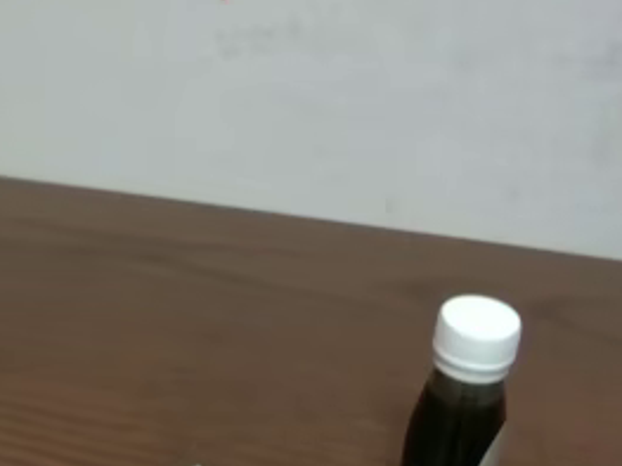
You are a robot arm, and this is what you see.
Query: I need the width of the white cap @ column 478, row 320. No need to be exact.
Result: Approximately 29 millimetres.
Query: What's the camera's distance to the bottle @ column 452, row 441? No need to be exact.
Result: Approximately 287 millimetres.
